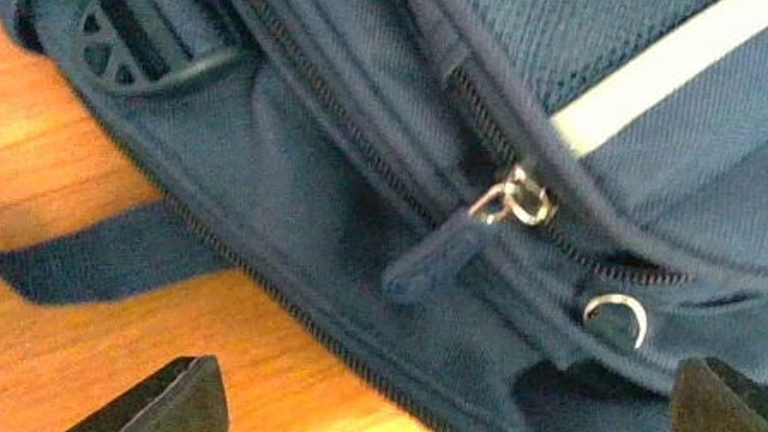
A caption banner slides in from one edge of the photo. From which edge, bottom or top, must it come to cover the buckle near (x=143, y=36) before the loose strap near (x=57, y=259)?
=> top
Would a person facing the camera need to reach to their left to get the buckle near (x=143, y=36)?
=> no
If the robot was trying to centre the buckle near (x=143, y=36), did its aim overshoot to the left?
=> no
Someone directly behind the camera, looking where it looks, wants to face the loose strap near (x=57, y=259). Should they turn right or left?
=> left
